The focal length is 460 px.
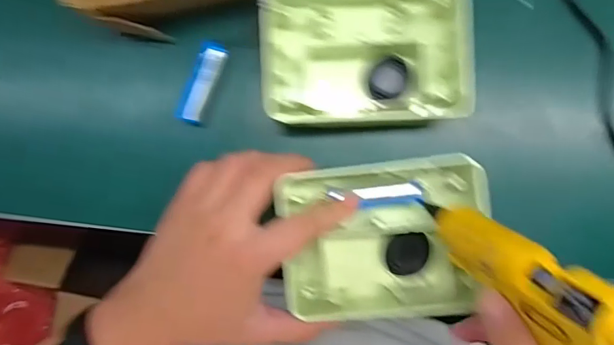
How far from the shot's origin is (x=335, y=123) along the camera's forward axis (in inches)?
13.98

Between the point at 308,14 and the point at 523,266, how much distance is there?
235mm

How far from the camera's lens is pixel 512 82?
0.371 m

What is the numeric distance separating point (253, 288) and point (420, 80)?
202 mm

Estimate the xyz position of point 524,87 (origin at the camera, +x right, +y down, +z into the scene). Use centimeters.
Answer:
(16.7, -6.6, 36.8)

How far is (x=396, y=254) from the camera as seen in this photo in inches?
14.53

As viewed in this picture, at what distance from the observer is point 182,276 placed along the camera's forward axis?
1.051 ft

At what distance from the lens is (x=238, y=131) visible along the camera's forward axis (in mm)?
506

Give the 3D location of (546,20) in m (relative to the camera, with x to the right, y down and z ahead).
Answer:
(0.183, -0.117, 0.365)

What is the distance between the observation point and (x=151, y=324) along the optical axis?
1.056ft

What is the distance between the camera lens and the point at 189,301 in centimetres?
32.1

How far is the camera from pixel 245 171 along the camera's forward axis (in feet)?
1.064

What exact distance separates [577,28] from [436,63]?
109 mm

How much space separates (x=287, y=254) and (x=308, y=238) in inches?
0.75

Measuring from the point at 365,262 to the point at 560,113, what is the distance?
7.39 inches

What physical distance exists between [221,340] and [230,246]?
0.071m

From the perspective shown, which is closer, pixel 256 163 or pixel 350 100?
pixel 256 163

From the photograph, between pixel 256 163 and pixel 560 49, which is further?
pixel 560 49

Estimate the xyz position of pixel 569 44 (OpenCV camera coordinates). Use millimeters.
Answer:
(198, -97, 363)

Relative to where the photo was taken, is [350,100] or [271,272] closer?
[271,272]

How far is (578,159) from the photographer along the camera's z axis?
371 millimetres
